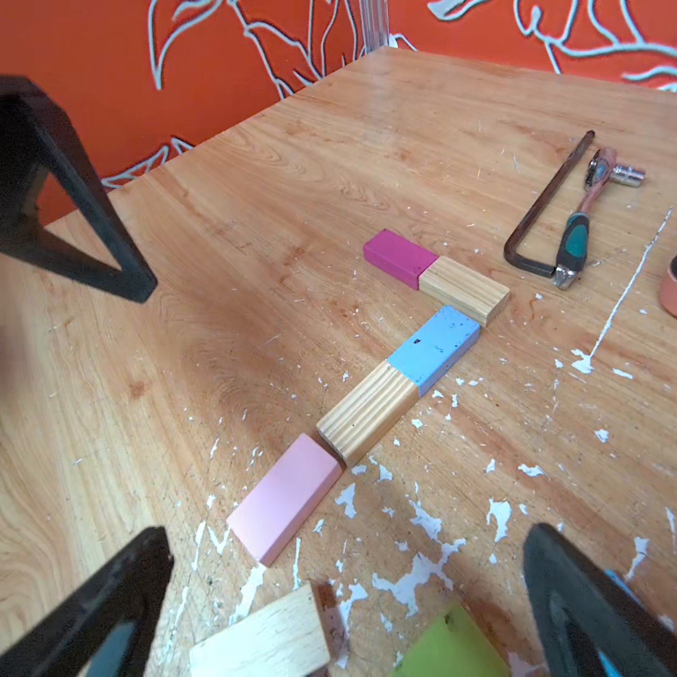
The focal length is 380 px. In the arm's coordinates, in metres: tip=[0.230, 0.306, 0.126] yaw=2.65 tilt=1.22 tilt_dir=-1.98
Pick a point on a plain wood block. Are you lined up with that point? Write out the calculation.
Plain wood block: pixel (365, 414)
Where the gripper would land, going straight down: (400, 620)
Gap right in the image: about -0.011 m
Gap up in the image: about 0.093 m
Image right, in the arm's axes = (cos(yaw), sin(yaw)) = (cos(2.65), sin(2.65)) = (-0.882, 0.472)
Image up, in the arm's axes = (-sin(yaw), cos(yaw)) = (-0.472, -0.882)
Move = gap right * image right + gap up * image up = -0.011 * (-0.882, 0.472) + 0.093 * (-0.472, -0.882) = (-0.034, -0.087) m
New position = tip + move = (0.230, 0.306) + (-0.034, -0.087) = (0.196, 0.219) m
Length of the move = sqrt((-0.034)^2 + (-0.087)^2) = 0.093 m
Lined up (within 0.02 m)? 0.093 >= 0.02, so no
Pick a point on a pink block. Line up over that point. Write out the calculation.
Pink block: pixel (275, 509)
Where the gripper would land, going straight down: (400, 620)
Gap right in the image: about -0.062 m
Gap up in the image: about 0.045 m
Image right, in the arm's axes = (cos(yaw), sin(yaw)) = (cos(2.65), sin(2.65)) = (-0.882, 0.472)
Image up, in the arm's axes = (-sin(yaw), cos(yaw)) = (-0.472, -0.882)
Move = gap right * image right + gap up * image up = -0.062 * (-0.882, 0.472) + 0.045 * (-0.472, -0.882) = (0.033, -0.069) m
New position = tip + move = (0.230, 0.306) + (0.033, -0.069) = (0.263, 0.237) m
Length of the move = sqrt(0.033^2 + (-0.069)^2) = 0.076 m
Already lined up (within 0.02 m)? 0.076 >= 0.02, so no
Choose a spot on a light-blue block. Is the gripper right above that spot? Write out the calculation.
Light-blue block: pixel (429, 354)
Where the gripper would land, going straight down: (400, 620)
Gap right in the image: about 0.031 m
Gap up in the image: about 0.130 m
Image right, in the arm's axes = (cos(yaw), sin(yaw)) = (cos(2.65), sin(2.65)) = (-0.882, 0.472)
Image up, in the arm's axes = (-sin(yaw), cos(yaw)) = (-0.472, -0.882)
Move = gap right * image right + gap up * image up = 0.031 * (-0.882, 0.472) + 0.130 * (-0.472, -0.882) = (-0.089, -0.100) m
New position = tip + move = (0.230, 0.306) + (-0.089, -0.100) = (0.141, 0.206) m
Length of the move = sqrt((-0.089)^2 + (-0.100)^2) = 0.134 m
Lined up (within 0.02 m)? 0.134 >= 0.02, so no
